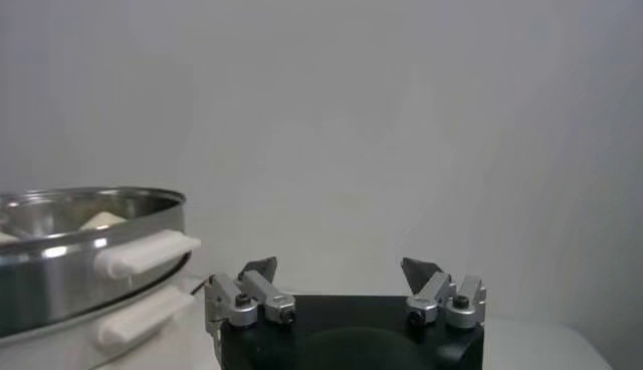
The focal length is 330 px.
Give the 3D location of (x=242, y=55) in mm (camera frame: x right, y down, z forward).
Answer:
(-151, -238, 598)

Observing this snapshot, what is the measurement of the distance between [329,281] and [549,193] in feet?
1.294

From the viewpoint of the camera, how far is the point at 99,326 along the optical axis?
286mm

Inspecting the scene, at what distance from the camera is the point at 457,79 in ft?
1.661

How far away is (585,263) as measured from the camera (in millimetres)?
507

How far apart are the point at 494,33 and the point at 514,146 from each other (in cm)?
17.0

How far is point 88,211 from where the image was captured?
0.487m

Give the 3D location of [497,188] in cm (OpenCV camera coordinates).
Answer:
(27.3, 0.3, 51.8)

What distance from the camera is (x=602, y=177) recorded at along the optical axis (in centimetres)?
48.0

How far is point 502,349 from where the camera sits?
0.472 meters

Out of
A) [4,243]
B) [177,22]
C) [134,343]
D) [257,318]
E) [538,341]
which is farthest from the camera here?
[177,22]

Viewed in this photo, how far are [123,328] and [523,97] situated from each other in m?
0.574

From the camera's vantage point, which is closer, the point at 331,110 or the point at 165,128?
the point at 331,110

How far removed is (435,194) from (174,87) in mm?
536

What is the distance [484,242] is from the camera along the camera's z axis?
0.538 metres

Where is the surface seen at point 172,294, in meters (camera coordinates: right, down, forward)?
(-0.161, 0.113, 0.344)

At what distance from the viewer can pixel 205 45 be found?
0.616 meters

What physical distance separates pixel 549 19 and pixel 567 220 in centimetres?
29.7

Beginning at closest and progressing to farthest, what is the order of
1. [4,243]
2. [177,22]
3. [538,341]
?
[4,243], [538,341], [177,22]

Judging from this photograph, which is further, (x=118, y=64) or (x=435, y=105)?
(x=118, y=64)

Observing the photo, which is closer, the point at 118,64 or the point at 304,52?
the point at 304,52

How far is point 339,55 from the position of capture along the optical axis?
21.62 inches

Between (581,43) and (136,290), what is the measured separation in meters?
0.636
